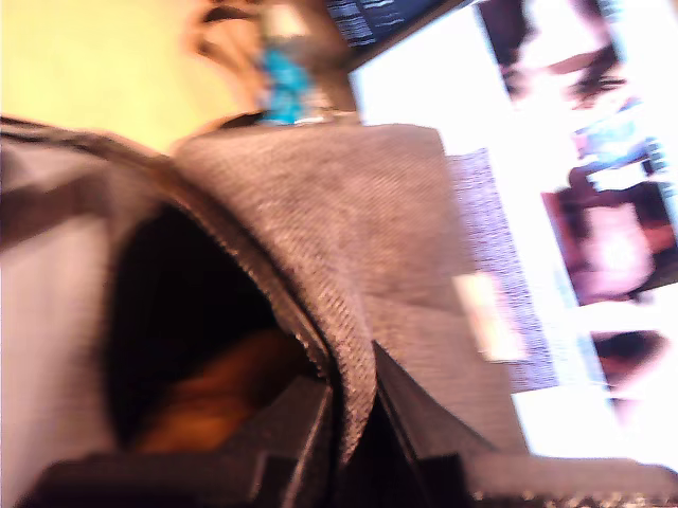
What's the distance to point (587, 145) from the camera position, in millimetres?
Roughly 471 millimetres.
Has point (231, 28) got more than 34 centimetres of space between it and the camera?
Yes
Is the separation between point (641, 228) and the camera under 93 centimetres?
Yes
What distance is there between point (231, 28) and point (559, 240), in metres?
Just about 0.505 metres.
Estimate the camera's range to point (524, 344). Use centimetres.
Estimated at 51.1 centimetres.
